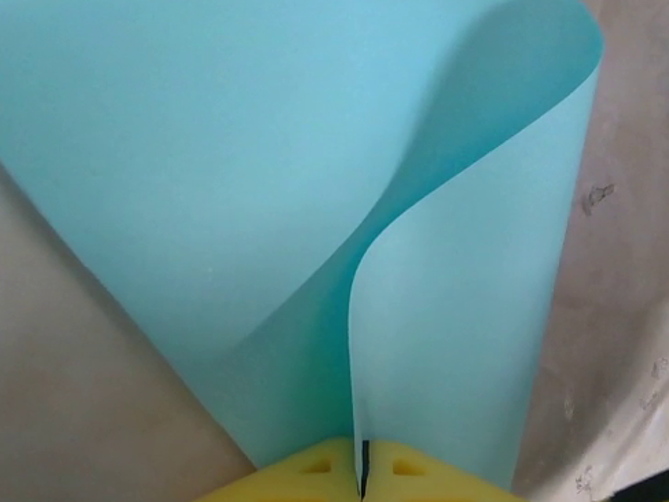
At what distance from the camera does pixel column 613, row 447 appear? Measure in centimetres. around 15.3 centimeters
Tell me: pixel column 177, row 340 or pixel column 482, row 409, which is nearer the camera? pixel column 177, row 340
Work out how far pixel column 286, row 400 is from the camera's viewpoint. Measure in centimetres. around 8.3 centimeters
